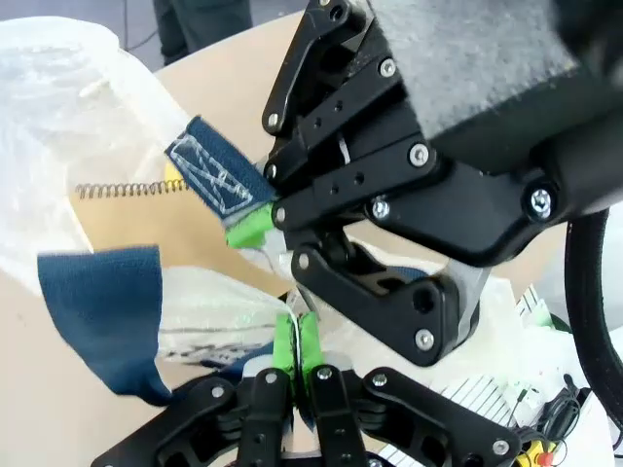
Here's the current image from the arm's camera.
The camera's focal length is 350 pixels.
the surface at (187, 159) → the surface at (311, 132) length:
4.9 cm.
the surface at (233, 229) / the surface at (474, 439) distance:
11.0 cm.
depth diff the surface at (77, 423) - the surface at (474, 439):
25.0 cm.
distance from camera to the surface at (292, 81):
10.8 cm.
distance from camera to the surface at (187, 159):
12.1 cm.
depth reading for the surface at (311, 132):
10.2 cm.
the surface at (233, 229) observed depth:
13.6 cm.
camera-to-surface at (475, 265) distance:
7.6 cm.
